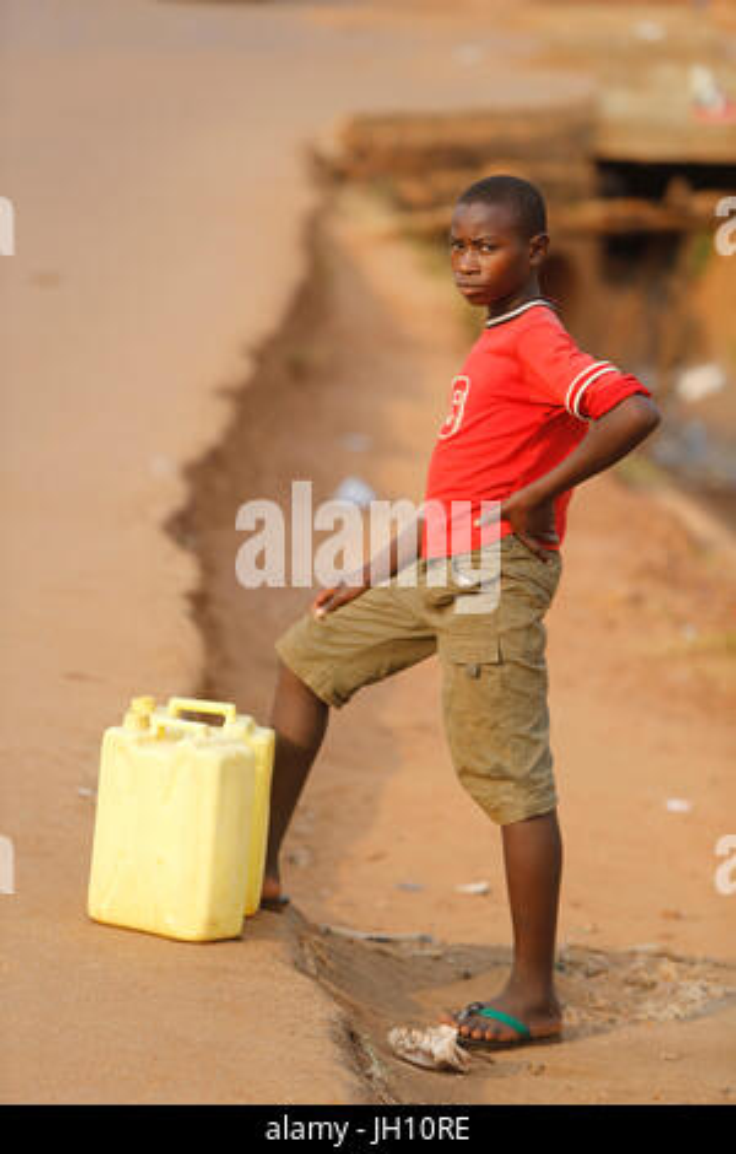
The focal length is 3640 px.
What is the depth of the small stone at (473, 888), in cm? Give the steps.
Opposite edges: (456, 888), (490, 888)
Real span ≈ 9.9 cm
Span in pixels = 490 - 456 = 34 px
Depth = focal length × real span / span in pixels = 3640 × 9.9 / 34 = 1059.9 cm
